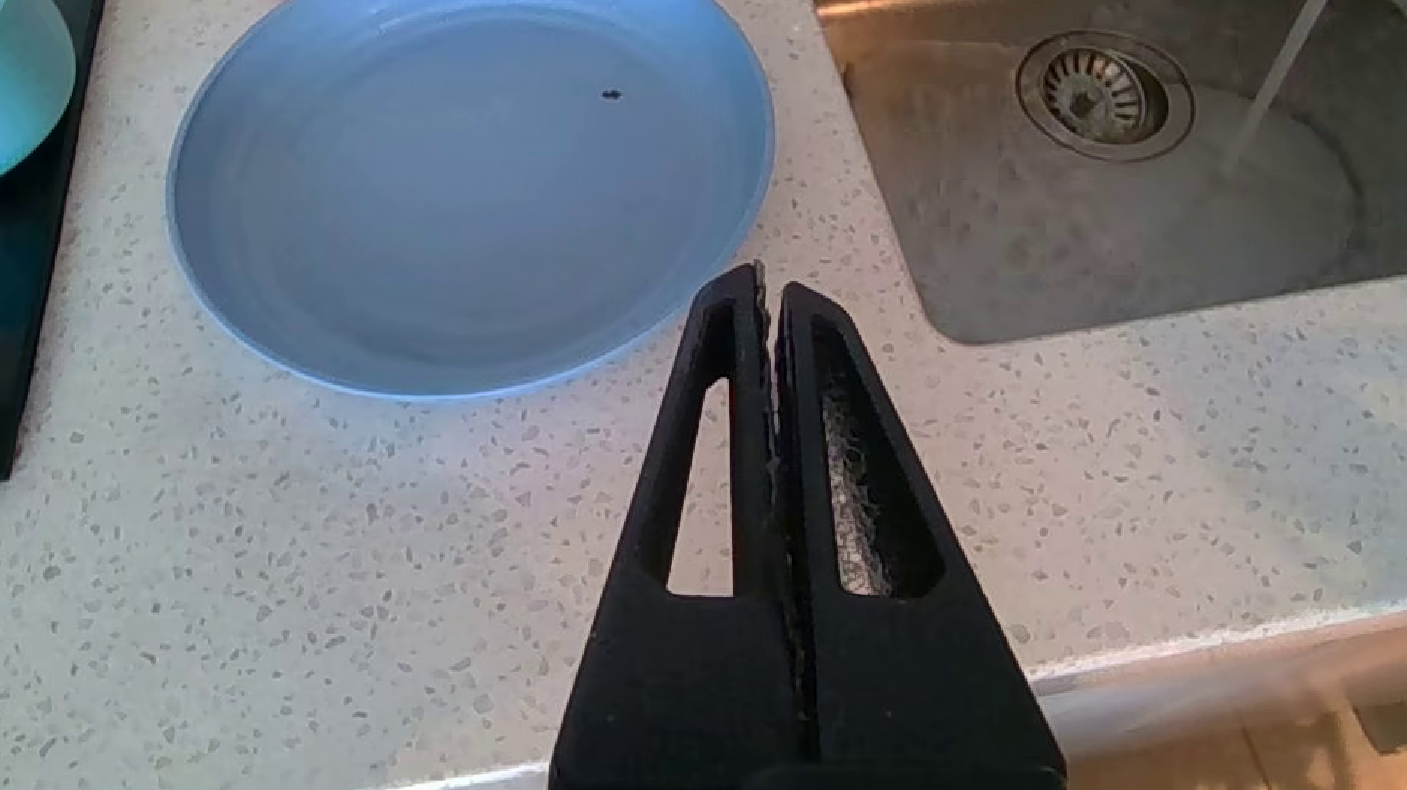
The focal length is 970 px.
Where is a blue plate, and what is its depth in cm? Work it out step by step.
Location: (473, 153)
Endpoints: (170, 188), (773, 143)
Apparent span = √((773 − 170)² + (188 − 143)²) = 605 px
True span ≈ 19.9 cm
Distance from the camera = focal length × true span / apparent span = 970 × 19.9 / 605 = 31.9 cm
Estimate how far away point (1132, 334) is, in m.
0.311
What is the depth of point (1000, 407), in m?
0.300
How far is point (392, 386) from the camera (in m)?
0.280
